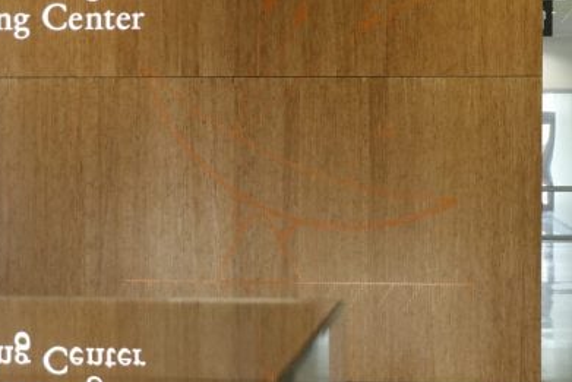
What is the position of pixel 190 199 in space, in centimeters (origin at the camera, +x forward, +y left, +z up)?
(717, 55, -5)

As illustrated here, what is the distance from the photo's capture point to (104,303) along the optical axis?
9.62 feet

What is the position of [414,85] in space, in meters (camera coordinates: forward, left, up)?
(7.03, -0.73, 0.60)

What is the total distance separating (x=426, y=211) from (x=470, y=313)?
0.64 m

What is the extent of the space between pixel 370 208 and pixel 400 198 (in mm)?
177

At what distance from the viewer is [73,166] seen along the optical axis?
7.21 m

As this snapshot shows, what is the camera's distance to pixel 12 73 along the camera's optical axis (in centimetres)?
720

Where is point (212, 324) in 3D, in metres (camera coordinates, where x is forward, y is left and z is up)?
(2.62, 0.15, -0.28)

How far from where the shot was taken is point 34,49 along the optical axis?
7179mm

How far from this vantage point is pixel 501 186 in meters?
7.02

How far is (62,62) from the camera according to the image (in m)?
7.17

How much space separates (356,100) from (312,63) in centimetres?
33

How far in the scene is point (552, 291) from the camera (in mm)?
11932

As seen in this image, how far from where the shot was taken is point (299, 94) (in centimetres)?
708

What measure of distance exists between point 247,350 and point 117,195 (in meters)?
4.98

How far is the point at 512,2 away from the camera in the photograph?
22.9ft

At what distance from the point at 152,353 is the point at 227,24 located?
13.0 ft

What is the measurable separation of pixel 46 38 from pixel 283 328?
5.33m
